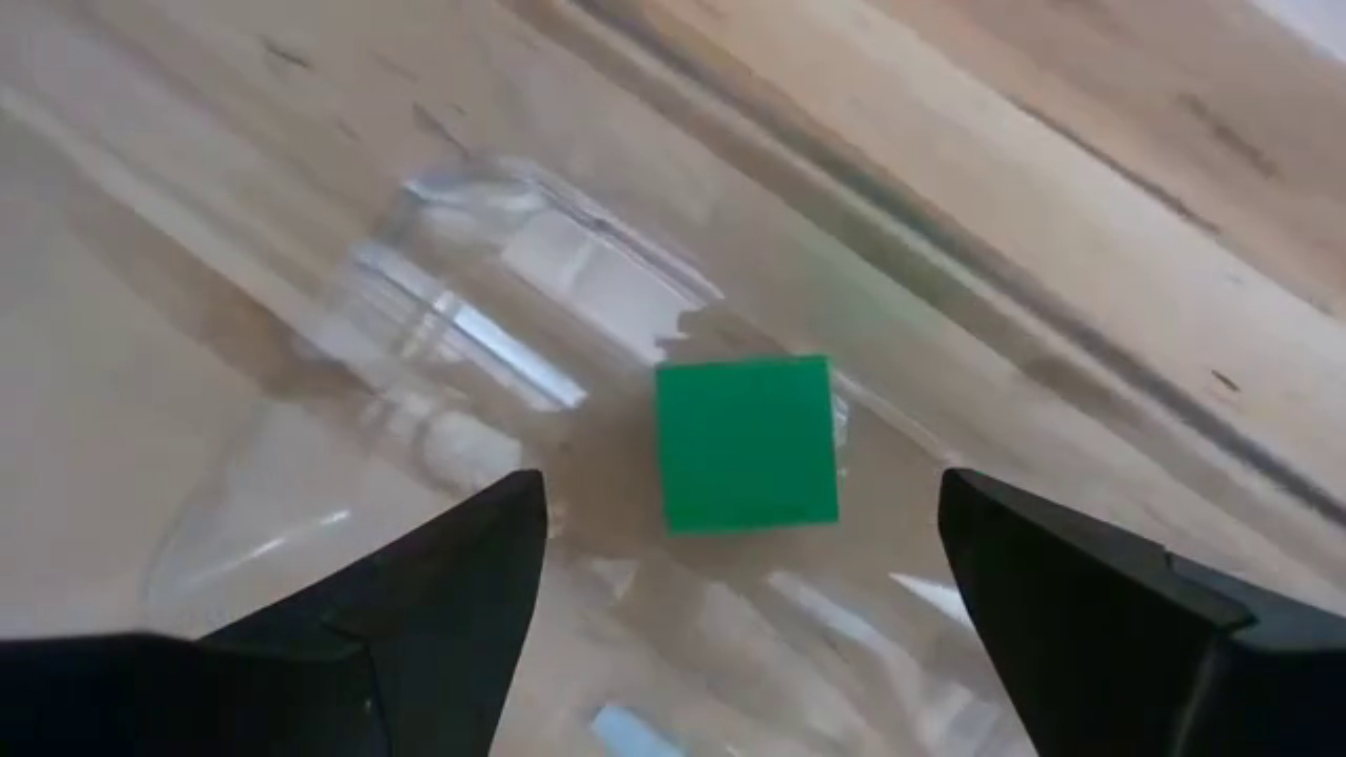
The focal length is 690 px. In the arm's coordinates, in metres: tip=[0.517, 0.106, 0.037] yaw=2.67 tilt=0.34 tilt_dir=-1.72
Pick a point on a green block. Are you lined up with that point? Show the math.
Green block: at (745, 411)
Where the gripper would land: (755, 475)
Offset right in the image ≈ -0.001 m
Offset up in the image ≈ 0.012 m
Image right, in the arm's axes = (cos(yaw), sin(yaw)) = (cos(2.67), sin(2.67)) = (-0.891, 0.454)
Image up, in the arm's axes = (-sin(yaw), cos(yaw)) = (-0.454, -0.891)
Move = offset right * image right + offset up * image up = -0.001 * (-0.891, 0.454) + 0.012 * (-0.454, -0.891) = (-0.005, -0.011) m
Target = tip + move = (0.517, 0.106) + (-0.005, -0.011) = (0.512, 0.095) m
Length of the move = sqrt((-0.005)^2 + (-0.011)^2) = 0.012 m
Lined up (within 0.02 m)? 0.012 < 0.02, so yes
